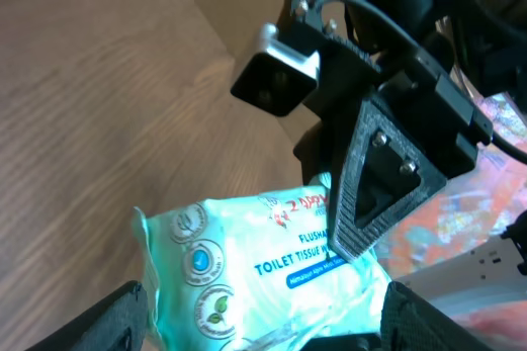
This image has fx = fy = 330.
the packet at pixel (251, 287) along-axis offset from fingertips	1cm
